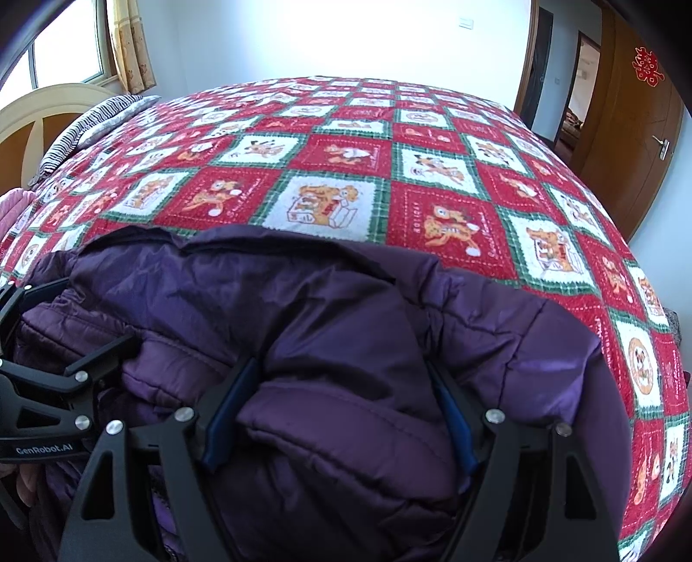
[request] Is the spot at (264, 385) less than 4 centimetres from the camera? True or false?
[reply] false
[request] Is the spot at (474, 168) less than 10 centimetres from the camera? True or false?
[reply] false
[request] Is the spot at (124, 356) less than 20 centimetres from the camera? True or false?
[reply] true
[request] Is the spot at (562, 352) less than 5 centimetres from the camera? True or false?
[reply] false
[request] Is the spot at (391, 119) less than 60 centimetres from the camera? True or false?
[reply] true
